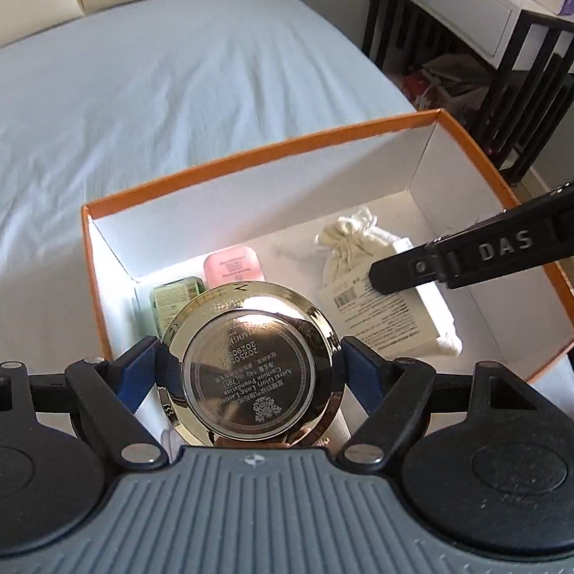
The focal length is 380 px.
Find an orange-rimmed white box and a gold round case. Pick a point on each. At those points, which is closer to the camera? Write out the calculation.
Orange-rimmed white box: pixel (417, 169), depth ≈ 33.4 cm
Gold round case: pixel (252, 348), depth ≈ 12.6 cm
Comparison: 12.6 < 33.4
Answer: gold round case
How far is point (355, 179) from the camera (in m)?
0.317
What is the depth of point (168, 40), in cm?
53.6
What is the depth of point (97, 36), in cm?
56.3
